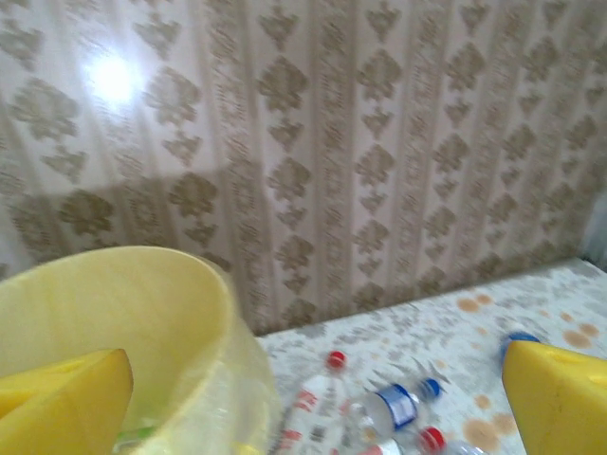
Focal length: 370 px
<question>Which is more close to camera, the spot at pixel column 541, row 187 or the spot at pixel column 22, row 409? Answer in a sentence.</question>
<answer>The closer one is the spot at pixel column 22, row 409.</answer>
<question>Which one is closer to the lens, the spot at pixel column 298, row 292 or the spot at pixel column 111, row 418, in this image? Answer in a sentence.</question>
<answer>The closer one is the spot at pixel column 111, row 418.</answer>
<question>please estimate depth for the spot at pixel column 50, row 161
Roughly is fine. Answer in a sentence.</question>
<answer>It's roughly 45cm from the lens.</answer>
